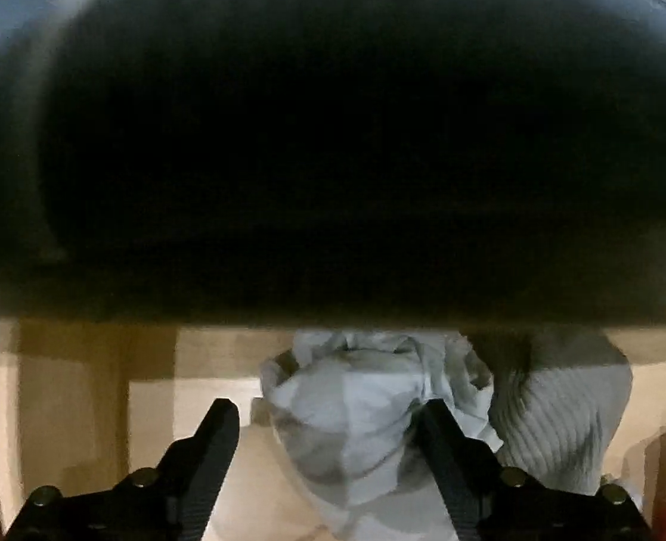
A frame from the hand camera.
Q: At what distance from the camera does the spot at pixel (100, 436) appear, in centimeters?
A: Around 11.9 cm.
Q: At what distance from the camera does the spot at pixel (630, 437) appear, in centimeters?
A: Around 13.4 cm.
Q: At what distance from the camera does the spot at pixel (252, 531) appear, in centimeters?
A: Around 13.0 cm.
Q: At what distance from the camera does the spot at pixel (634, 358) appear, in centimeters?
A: Around 14.7 cm.
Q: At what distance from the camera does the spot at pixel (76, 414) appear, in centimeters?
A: Around 10.7 cm.
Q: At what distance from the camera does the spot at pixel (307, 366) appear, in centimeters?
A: Around 12.0 cm.
